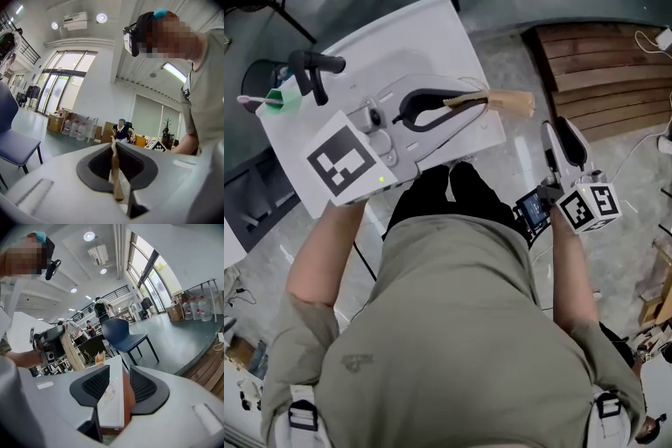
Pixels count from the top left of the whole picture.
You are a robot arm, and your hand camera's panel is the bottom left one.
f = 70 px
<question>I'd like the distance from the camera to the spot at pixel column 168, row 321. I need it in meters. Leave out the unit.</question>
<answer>1.74</answer>
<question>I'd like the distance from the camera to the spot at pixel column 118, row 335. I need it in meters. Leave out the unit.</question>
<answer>0.99</answer>
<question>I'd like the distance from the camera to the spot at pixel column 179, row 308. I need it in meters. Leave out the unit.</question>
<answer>1.15</answer>
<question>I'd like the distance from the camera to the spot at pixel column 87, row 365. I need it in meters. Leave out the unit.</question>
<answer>1.95</answer>
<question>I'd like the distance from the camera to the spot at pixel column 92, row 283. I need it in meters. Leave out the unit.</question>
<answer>5.07</answer>
